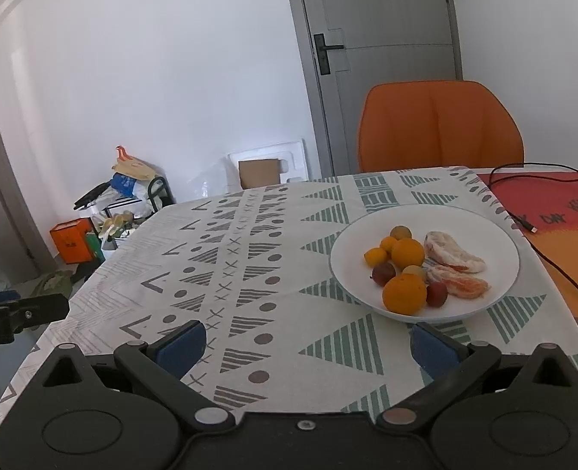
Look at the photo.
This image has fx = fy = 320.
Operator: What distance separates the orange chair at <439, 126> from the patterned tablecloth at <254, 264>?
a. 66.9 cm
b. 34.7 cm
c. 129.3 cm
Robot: a. 66.9 cm
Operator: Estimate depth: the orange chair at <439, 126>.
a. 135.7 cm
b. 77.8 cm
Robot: b. 77.8 cm
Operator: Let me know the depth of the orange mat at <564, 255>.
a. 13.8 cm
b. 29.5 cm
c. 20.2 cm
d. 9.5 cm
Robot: b. 29.5 cm
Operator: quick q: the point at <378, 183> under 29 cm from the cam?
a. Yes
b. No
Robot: b. No
